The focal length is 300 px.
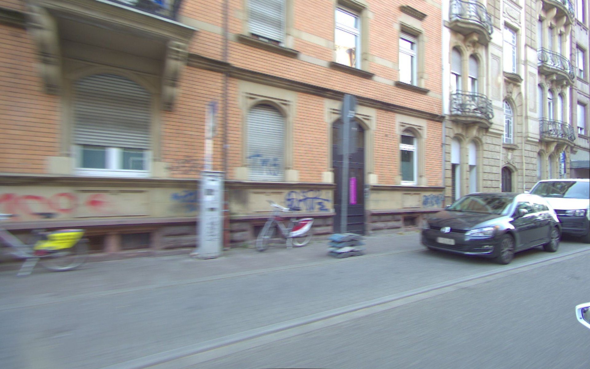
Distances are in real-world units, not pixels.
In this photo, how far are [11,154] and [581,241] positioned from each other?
13.9 meters

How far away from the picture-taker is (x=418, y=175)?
1110 cm

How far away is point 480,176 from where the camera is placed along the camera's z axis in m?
13.3

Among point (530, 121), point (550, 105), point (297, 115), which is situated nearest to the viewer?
point (297, 115)

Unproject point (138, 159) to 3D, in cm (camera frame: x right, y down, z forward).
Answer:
(-347, -57, 661)

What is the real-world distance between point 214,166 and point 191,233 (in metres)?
1.52

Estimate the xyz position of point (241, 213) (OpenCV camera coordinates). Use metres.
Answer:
(-1.36, 0.64, 7.38)

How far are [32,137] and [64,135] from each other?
45 centimetres

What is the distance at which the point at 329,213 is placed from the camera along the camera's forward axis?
28.5 feet

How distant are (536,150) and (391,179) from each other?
12.2m

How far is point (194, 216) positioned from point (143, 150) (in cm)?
170

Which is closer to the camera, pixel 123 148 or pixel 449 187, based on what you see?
pixel 123 148

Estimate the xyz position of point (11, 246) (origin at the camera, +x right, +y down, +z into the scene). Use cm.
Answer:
(-446, 89, 473)

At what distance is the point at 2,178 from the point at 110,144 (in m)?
1.70

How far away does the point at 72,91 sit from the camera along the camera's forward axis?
5.69 m

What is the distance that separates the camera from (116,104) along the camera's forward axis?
609cm

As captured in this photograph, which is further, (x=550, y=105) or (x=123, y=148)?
(x=550, y=105)

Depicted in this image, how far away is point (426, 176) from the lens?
1130 cm

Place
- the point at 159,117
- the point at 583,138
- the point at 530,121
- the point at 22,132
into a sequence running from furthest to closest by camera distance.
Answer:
the point at 583,138
the point at 530,121
the point at 159,117
the point at 22,132

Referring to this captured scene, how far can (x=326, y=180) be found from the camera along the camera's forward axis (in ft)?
28.8

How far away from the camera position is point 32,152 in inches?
206

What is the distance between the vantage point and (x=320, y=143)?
865 cm

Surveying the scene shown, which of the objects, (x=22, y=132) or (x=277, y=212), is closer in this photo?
(x=22, y=132)
